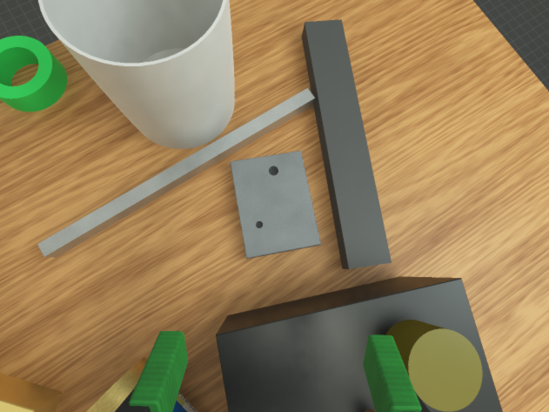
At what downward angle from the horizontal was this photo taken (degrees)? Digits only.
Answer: 77
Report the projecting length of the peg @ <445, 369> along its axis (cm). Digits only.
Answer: 3
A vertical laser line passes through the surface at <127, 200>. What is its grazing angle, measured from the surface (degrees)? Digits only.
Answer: 89
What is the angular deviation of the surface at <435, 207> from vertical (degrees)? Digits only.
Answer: 90
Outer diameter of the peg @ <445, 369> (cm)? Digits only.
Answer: 3
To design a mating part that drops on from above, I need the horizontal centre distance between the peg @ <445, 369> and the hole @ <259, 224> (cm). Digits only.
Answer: 11
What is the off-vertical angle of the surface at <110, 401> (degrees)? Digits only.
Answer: 69
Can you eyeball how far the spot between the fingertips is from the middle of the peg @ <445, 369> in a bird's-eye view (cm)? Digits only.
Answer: 7
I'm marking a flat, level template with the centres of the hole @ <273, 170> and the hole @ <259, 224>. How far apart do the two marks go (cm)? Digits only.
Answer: 4
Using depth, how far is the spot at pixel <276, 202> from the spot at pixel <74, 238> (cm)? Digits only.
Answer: 14
